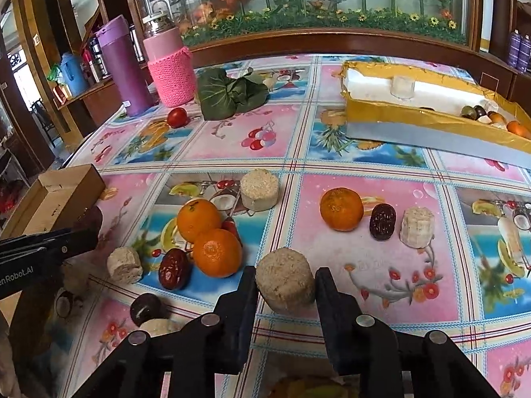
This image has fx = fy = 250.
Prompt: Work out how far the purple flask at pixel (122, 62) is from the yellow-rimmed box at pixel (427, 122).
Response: 51.4 cm

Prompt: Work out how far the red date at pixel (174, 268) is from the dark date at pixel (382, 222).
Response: 15.0 cm

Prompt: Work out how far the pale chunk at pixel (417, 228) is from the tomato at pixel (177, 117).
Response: 33.4 cm

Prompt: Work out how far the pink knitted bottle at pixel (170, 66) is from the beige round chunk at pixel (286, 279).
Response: 40.8 cm

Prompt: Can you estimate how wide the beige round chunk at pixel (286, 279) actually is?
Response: 2.4 cm

